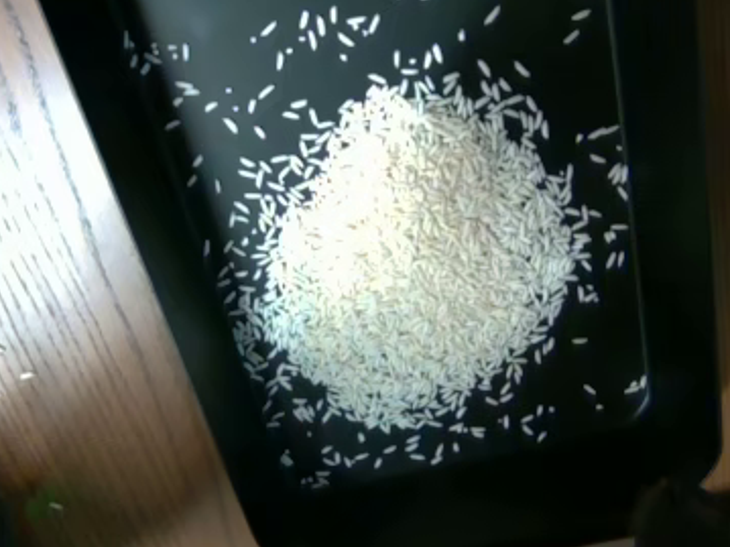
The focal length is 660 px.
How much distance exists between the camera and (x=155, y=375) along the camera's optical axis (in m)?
0.285

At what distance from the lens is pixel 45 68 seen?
23.3 cm

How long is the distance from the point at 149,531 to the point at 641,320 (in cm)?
25.0

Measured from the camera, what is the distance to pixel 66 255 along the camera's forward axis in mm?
261

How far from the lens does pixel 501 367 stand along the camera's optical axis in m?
0.285

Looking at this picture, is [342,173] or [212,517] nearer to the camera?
[342,173]

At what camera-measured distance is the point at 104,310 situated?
271 mm

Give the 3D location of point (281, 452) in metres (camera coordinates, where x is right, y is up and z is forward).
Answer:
(-0.038, -0.082, 0.298)

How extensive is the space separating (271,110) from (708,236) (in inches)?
6.72

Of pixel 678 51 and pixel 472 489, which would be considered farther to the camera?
pixel 472 489

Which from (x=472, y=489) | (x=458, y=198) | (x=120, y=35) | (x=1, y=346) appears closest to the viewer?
(x=120, y=35)

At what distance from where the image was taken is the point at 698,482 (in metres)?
0.285

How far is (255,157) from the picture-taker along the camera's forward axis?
0.810ft

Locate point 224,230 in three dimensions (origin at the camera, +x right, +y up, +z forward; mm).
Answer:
(-55, 17, 257)

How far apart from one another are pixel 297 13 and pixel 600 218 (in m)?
0.138

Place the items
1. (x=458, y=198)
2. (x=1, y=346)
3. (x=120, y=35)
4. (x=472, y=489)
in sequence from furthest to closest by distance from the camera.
(x=472, y=489) → (x=1, y=346) → (x=458, y=198) → (x=120, y=35)

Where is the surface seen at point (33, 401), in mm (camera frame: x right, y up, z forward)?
(-150, -58, 288)

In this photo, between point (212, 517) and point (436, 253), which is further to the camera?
point (212, 517)

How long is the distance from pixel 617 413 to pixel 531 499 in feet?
0.176

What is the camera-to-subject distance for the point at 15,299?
26.8cm

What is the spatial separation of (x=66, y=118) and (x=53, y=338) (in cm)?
9.6

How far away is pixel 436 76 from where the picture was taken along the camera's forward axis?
23.9 cm

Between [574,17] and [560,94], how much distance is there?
26 mm
